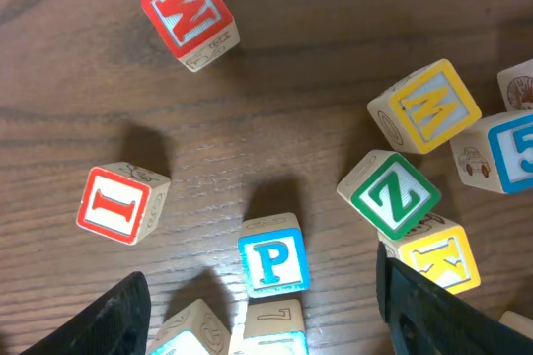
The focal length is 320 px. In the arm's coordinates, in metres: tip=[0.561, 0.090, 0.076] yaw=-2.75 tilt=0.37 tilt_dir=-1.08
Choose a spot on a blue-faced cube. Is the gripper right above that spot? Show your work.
Blue-faced cube: at (272, 251)
Going straight down, the gripper lands at: (260, 247)
Gap right in the image ≈ 0.006 m
Gap up in the image ≈ -0.002 m
Image right, in the arm's axes = (cos(yaw), sin(yaw)) = (cos(-2.75), sin(-2.75)) = (-0.924, -0.382)
Image up, in the arm's axes = (-sin(yaw), cos(yaw)) = (0.382, -0.924)
Move = gap right * image right + gap up * image up = 0.006 * (-0.924, -0.382) + (-0.002) * (0.382, -0.924) = (-0.006, 0.000) m
New position = tip + move = (0.561, 0.090) + (-0.006, 0.000) = (0.555, 0.090) m
Distance to move = sqrt((-0.006)^2 + 0.000^2) = 0.006 m
Lined up (within 0.02 m)? 0.006 < 0.02, so yes
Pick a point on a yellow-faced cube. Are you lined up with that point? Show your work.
Yellow-faced cube: at (432, 249)
Going straight down, the gripper lands at: (260, 247)
Gap right in the image ≈ 0.076 m
Gap up in the image ≈ 0.000 m
Image right, in the arm's axes = (cos(yaw), sin(yaw)) = (cos(-2.75), sin(-2.75)) = (-0.924, -0.382)
Image up, in the arm's axes = (-sin(yaw), cos(yaw)) = (0.382, -0.924)
Move = gap right * image right + gap up * image up = 0.076 * (-0.924, -0.382) + 0.000 * (0.382, -0.924) = (-0.070, -0.029) m
New position = tip + move = (0.561, 0.090) + (-0.070, -0.029) = (0.491, 0.061) m
Distance to move = sqrt((-0.070)^2 + (-0.029)^2) = 0.076 m
Lined up (within 0.02 m)? 0.076 >= 0.02, so no
